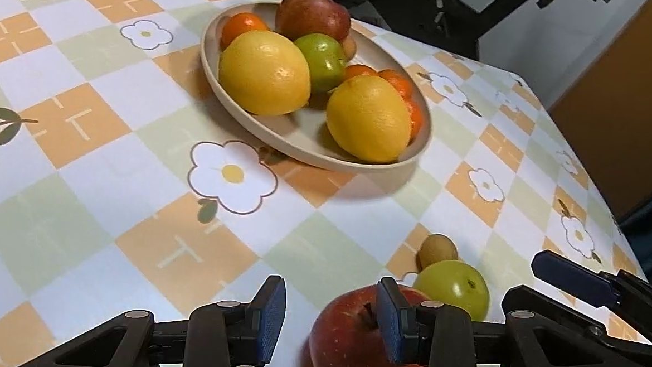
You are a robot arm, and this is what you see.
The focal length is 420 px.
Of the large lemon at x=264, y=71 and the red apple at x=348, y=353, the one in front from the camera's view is the red apple.
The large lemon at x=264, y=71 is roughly 5.9 centimetres across.
